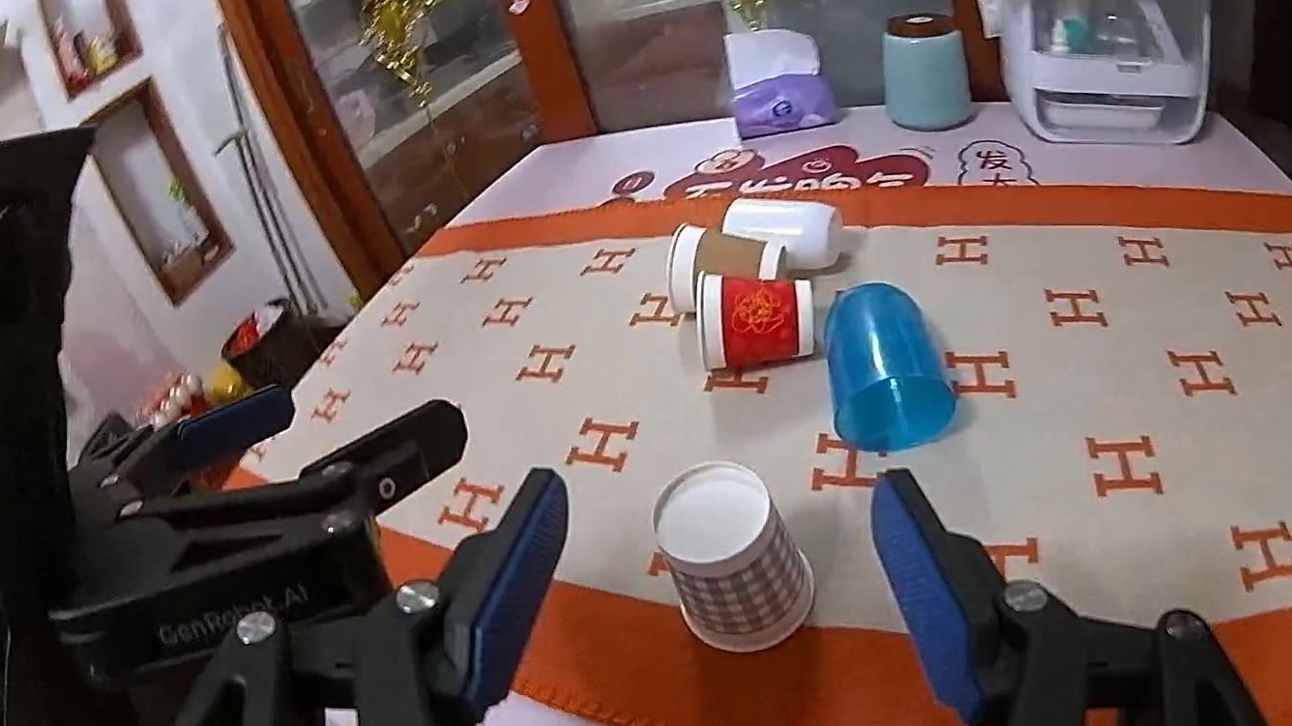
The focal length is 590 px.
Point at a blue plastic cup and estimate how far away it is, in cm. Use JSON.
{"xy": [891, 393], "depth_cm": 33.7}
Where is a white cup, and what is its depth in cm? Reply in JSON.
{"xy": [800, 223], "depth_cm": 47.9}
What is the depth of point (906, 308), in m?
0.364
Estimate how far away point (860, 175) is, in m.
0.633
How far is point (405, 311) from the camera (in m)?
0.637
